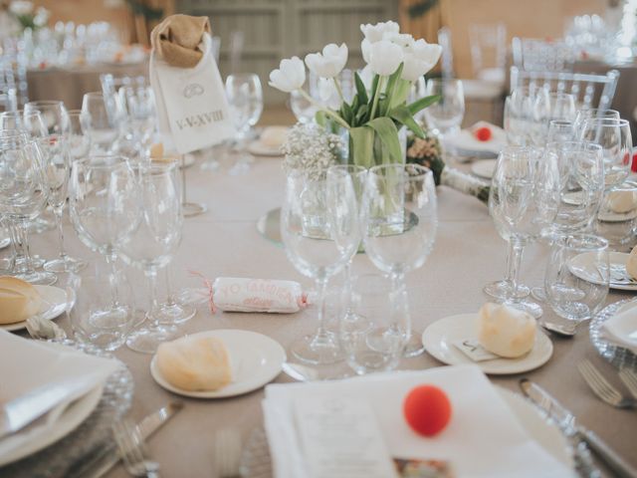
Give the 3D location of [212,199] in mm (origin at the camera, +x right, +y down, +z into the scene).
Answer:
(-321, -119, 1891)

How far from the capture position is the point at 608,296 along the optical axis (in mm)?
1228

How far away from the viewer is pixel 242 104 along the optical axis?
7.23ft

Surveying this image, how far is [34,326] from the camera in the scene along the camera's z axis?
1.06 m

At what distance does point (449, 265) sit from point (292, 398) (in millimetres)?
692

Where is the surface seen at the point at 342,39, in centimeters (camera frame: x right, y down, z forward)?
(28, -231, 722)

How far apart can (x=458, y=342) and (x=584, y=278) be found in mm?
286

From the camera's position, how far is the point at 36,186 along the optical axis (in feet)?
4.25

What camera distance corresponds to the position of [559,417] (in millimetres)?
810

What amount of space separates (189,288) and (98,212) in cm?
29

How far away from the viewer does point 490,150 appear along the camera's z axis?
86.7 inches

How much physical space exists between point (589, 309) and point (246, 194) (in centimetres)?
110

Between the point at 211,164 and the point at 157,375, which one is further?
the point at 211,164

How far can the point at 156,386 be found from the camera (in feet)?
3.04

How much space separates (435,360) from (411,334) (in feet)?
0.29

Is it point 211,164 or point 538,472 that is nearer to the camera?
point 538,472

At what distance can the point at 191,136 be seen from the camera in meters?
1.73

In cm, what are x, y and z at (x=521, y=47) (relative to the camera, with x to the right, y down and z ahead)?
(180, -170, 555)

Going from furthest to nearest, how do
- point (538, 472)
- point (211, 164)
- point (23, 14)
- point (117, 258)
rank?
1. point (23, 14)
2. point (211, 164)
3. point (117, 258)
4. point (538, 472)

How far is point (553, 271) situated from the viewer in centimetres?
114

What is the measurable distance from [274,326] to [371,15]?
667 centimetres

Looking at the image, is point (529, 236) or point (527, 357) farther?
point (529, 236)

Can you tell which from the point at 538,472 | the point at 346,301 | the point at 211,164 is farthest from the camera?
the point at 211,164
